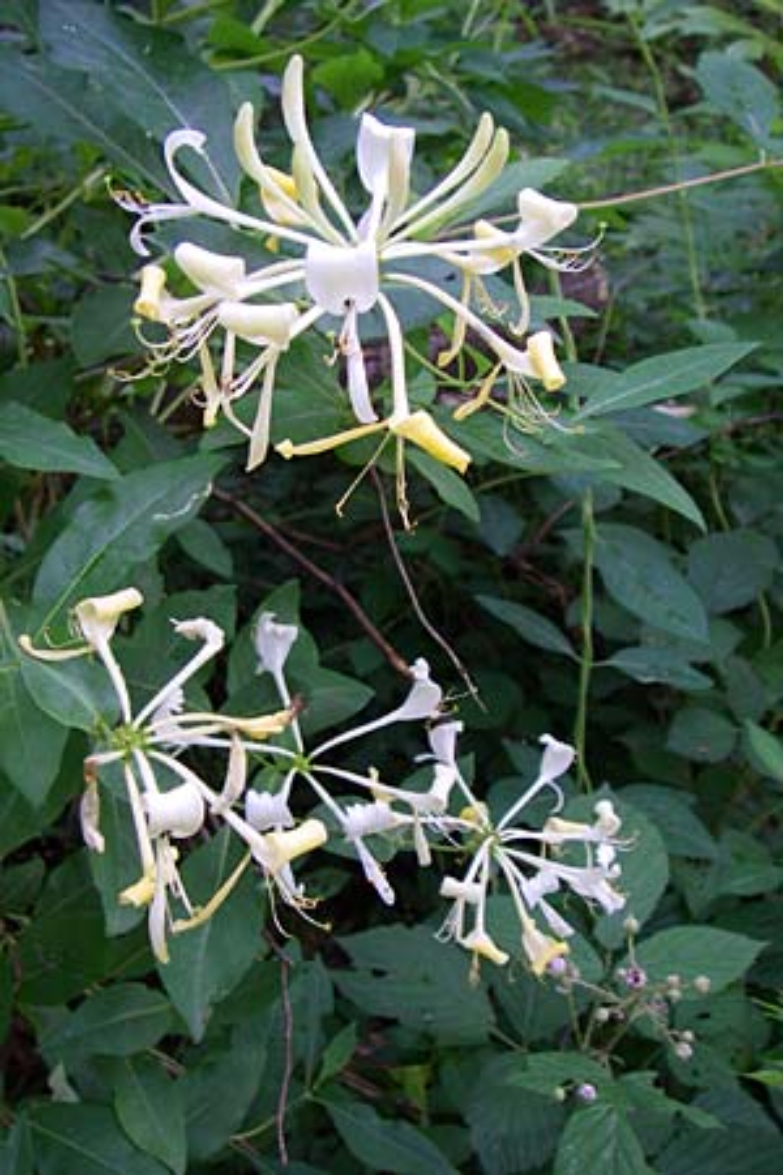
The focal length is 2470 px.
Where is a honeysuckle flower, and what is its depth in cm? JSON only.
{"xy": [351, 272], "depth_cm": 42.6}
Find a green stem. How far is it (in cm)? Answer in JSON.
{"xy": [585, 643], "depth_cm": 67.8}
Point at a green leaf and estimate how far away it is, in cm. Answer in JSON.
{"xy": [217, 936], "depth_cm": 52.5}
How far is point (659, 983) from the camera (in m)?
0.598
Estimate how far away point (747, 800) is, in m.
0.731
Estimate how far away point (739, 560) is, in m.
0.731
